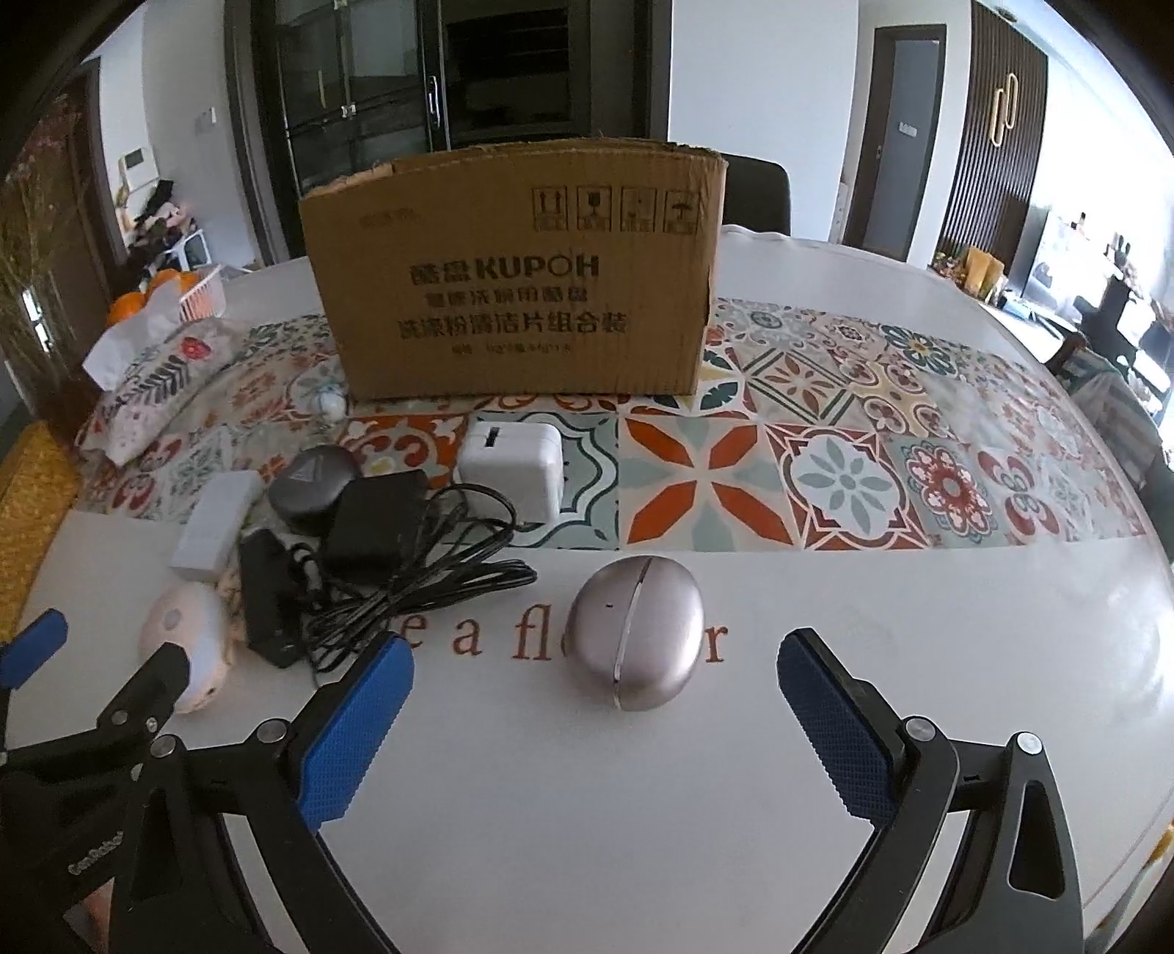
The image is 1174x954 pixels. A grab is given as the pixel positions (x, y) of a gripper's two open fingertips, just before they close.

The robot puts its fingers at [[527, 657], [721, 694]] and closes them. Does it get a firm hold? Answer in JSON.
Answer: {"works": true}

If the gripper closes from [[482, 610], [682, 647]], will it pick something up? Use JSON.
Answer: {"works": false, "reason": "finger_hits_object"}

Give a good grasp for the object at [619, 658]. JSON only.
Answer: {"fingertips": [[542, 623], [723, 655]]}

